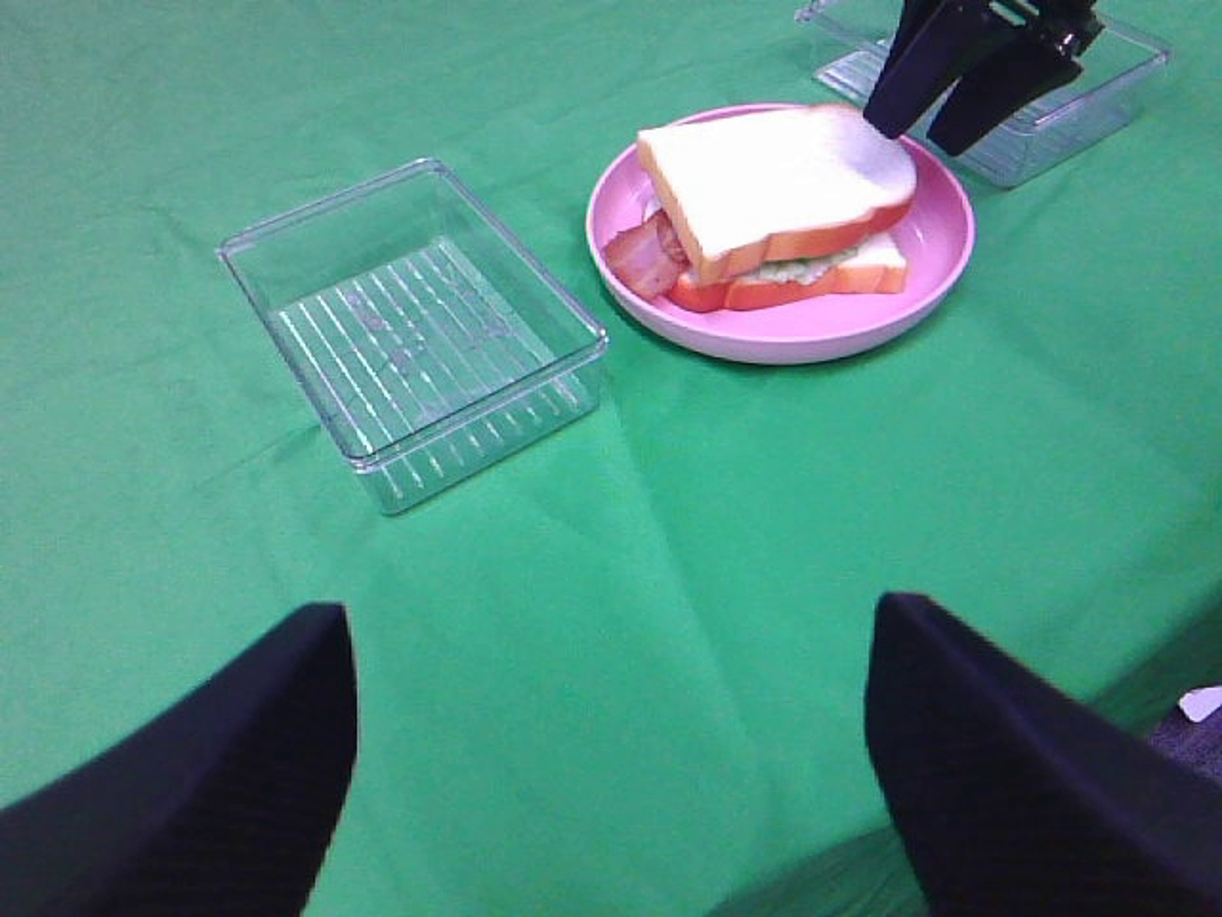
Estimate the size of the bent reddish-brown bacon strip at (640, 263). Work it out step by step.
True size ≈ 3.8 cm
Opposite edges: (617, 277), (678, 241)
Size in pixels = sqrt((678 - 617)^2 + (277 - 241)^2) = 71 px
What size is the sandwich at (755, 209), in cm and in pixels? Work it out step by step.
True size ≈ 14.6 cm
Opposite edges: (640, 223), (915, 190)
Size in pixels = sqrt((915 - 640)^2 + (223 - 190)^2) = 277 px
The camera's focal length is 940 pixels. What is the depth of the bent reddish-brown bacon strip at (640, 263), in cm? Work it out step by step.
Depth = focal length * true size / size in pixels = 940 * 3.8 / 71 = 50.3 cm
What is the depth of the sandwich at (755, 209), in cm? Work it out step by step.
Depth = focal length * true size / size in pixels = 940 * 14.6 / 277 = 49.5 cm
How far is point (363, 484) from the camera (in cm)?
45.5
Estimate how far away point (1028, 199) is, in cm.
56.5
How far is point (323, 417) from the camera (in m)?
0.42
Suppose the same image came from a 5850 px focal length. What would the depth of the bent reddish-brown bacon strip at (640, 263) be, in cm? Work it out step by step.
Depth = focal length * true size / size in pixels = 5850 * 3.8 / 71 = 313.1 cm
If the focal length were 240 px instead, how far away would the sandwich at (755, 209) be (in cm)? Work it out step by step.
Depth = focal length * true size / size in pixels = 240 * 14.6 / 277 = 12.6 cm
